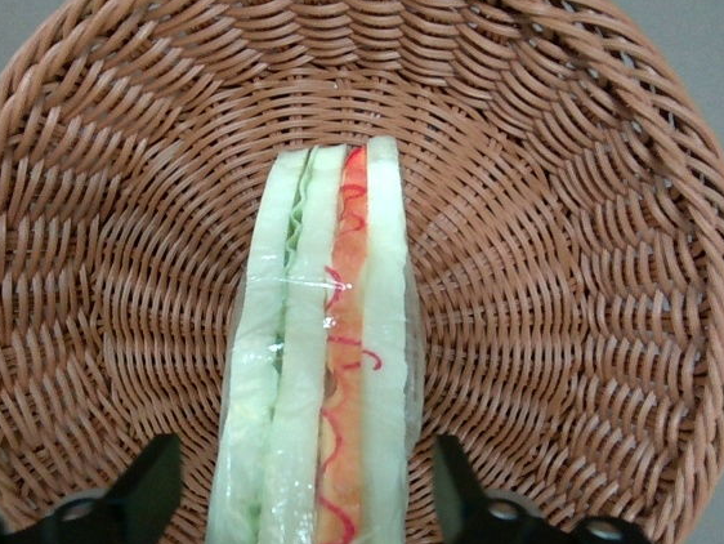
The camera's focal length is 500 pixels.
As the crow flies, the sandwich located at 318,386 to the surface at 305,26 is 5.1 in.
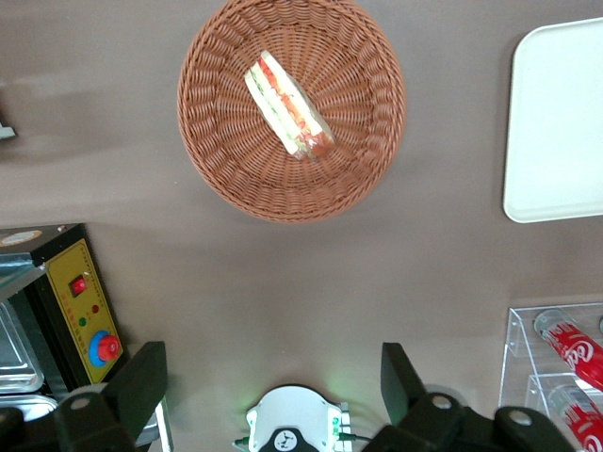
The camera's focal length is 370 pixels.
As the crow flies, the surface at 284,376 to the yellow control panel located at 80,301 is 14.9 in.
